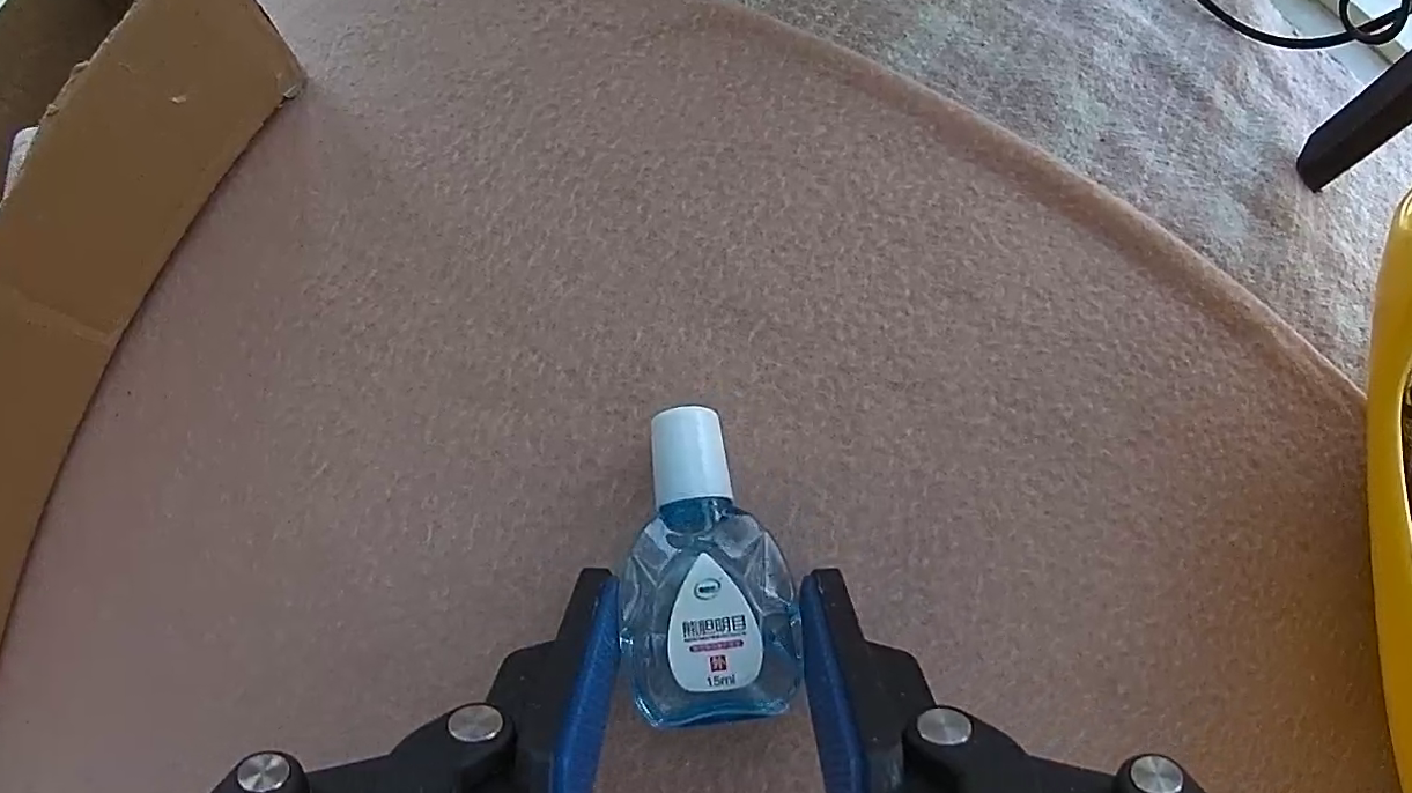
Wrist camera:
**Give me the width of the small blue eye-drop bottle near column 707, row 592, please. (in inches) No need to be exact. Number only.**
1

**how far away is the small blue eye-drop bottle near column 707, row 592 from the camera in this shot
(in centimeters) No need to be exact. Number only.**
11

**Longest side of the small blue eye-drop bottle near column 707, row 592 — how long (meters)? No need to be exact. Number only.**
0.05

